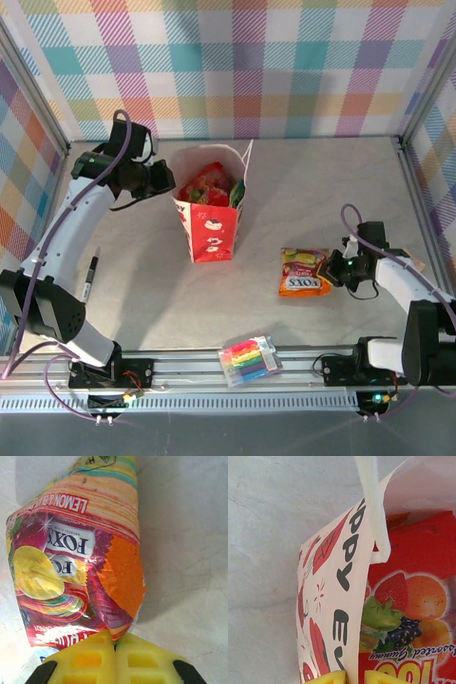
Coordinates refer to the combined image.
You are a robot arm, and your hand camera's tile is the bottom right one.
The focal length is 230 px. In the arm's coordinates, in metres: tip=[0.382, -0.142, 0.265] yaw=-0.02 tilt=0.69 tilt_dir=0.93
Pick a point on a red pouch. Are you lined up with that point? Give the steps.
Red pouch: at (421, 601)
Going straight down, the gripper lands at: (330, 668)
Error right in the picture ≈ 0.074 m
Error up in the picture ≈ 0.037 m
Picture right, in the arm's axes = (cos(yaw), sin(yaw)) = (cos(-0.02), sin(-0.02)) = (1.000, -0.020)
Picture up, in the arm's axes = (-sin(yaw), cos(yaw)) = (0.020, 1.000)
Move = error right × picture right + error up × picture up = 0.074 × (1.000, -0.020) + 0.037 × (0.020, 1.000) = (0.075, 0.036) m
Goal = tip + move = (0.382, -0.142) + (0.075, 0.036) = (0.457, -0.106) m
Length of the move = √(0.075² + 0.036²) = 0.083 m
Lined up (within 0.02 m)? 0.083 ≥ 0.02, so no
